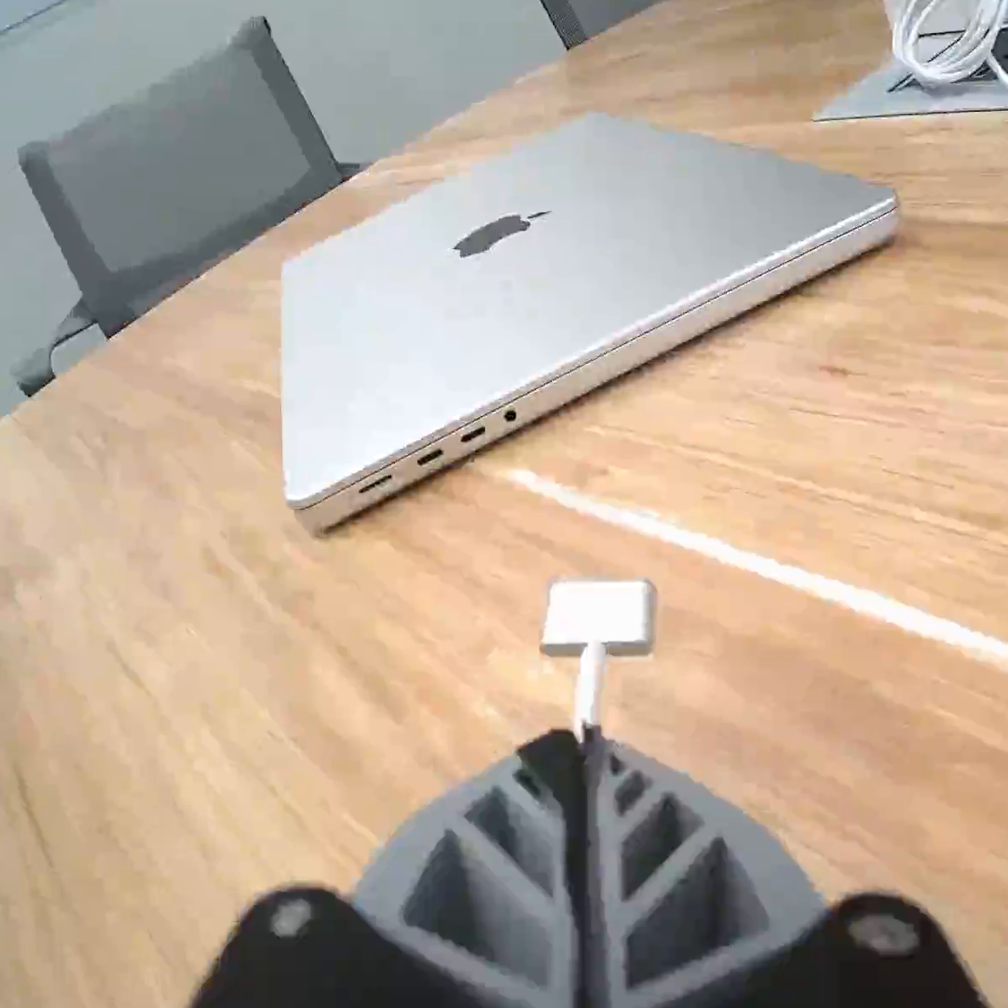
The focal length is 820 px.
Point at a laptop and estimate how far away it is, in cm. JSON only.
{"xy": [589, 249], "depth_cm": 31.9}
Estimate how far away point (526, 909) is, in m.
0.082
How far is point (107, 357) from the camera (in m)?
0.577
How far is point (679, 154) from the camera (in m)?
0.373
